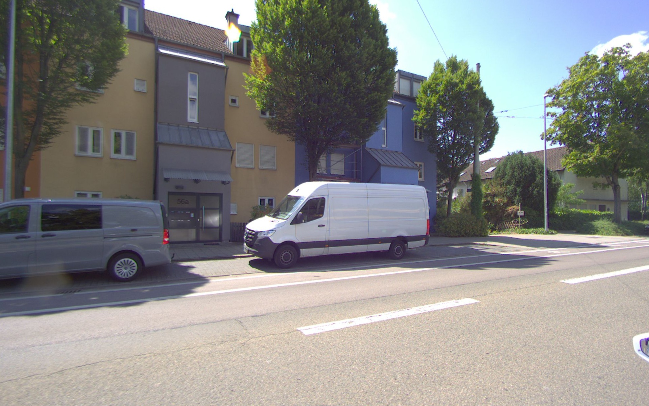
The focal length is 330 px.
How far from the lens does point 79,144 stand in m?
14.2

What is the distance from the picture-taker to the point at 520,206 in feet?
90.8

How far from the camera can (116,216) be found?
26.0 ft

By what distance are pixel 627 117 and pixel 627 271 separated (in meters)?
28.8

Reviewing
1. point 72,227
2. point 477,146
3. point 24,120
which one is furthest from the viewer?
point 477,146

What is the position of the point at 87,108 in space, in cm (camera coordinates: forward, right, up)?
(1429, -1029, 400)

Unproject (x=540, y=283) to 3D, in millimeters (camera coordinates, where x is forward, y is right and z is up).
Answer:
(6628, 4253, -1481)

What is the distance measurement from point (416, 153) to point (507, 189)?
1048 cm

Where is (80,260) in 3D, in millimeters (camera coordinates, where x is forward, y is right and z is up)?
(7536, -5579, -1189)

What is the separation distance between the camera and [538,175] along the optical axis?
27.6 metres

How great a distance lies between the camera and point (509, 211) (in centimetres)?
2801

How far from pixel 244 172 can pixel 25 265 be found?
11.1 metres

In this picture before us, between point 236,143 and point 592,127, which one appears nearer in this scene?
point 236,143

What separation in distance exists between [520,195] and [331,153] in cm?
1875

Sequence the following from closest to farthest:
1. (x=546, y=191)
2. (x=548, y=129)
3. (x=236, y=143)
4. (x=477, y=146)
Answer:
(x=236, y=143), (x=477, y=146), (x=546, y=191), (x=548, y=129)

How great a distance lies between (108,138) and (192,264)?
28.5 ft

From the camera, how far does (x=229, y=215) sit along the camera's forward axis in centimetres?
1717

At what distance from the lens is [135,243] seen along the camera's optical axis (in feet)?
26.6

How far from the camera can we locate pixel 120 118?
14911mm

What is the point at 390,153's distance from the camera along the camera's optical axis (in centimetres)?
2054

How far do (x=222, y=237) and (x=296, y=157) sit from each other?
6695mm

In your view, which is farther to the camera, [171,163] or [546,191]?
[546,191]

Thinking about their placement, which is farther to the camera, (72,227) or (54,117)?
(54,117)
